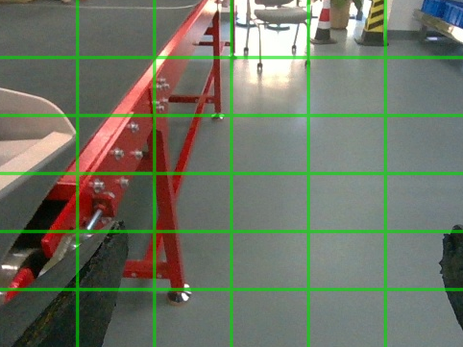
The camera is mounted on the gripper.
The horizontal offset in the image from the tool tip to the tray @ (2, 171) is 18.5 cm to the left.
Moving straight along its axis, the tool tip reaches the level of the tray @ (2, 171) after 14.9 cm.
